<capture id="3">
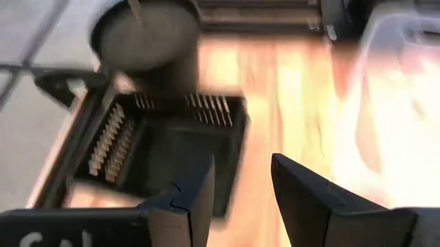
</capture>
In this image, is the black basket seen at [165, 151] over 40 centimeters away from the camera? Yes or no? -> No
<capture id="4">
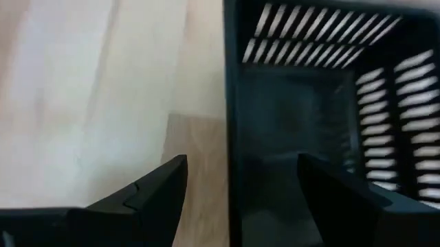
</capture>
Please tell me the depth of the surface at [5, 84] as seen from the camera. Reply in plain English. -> Maybe 11.8 centimeters.
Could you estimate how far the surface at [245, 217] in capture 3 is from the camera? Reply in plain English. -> That's 22.6 centimeters.
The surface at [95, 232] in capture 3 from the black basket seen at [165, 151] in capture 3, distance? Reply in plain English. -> 22.9 centimeters
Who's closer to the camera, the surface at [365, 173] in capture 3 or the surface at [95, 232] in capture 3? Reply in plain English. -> The surface at [95, 232] in capture 3 is nearer.
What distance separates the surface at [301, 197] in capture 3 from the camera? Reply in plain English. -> The surface at [301, 197] in capture 3 sits about 7.4 centimeters away.
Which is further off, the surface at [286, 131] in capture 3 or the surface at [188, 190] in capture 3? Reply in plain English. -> The surface at [286, 131] in capture 3 sits farther back.
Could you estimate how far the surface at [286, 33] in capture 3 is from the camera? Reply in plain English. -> Around 31.9 centimeters.
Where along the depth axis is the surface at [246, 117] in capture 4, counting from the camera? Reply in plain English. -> 13.9 centimeters, roughly.
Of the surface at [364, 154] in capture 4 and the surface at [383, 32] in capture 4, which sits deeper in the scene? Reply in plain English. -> The surface at [364, 154] in capture 4 lies farther out.
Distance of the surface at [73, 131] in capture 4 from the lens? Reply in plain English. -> Somewhere near 12.1 centimeters.
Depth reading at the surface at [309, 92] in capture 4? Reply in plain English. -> The depth is 14.9 centimeters.
